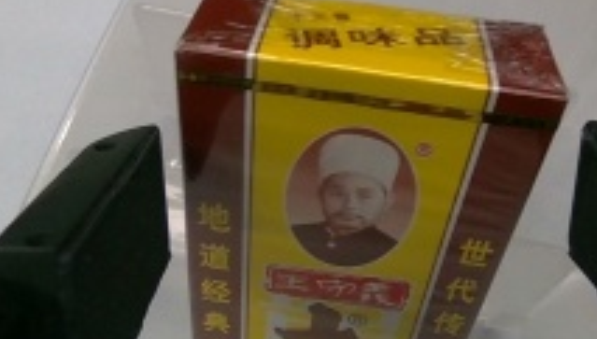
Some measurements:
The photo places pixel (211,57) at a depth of nine centimetres.
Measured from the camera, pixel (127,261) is eight centimetres away.
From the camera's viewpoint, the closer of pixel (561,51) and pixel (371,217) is pixel (371,217).
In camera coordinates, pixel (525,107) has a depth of nine centimetres.
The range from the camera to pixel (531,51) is ten centimetres.
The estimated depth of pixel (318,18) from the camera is ten centimetres.
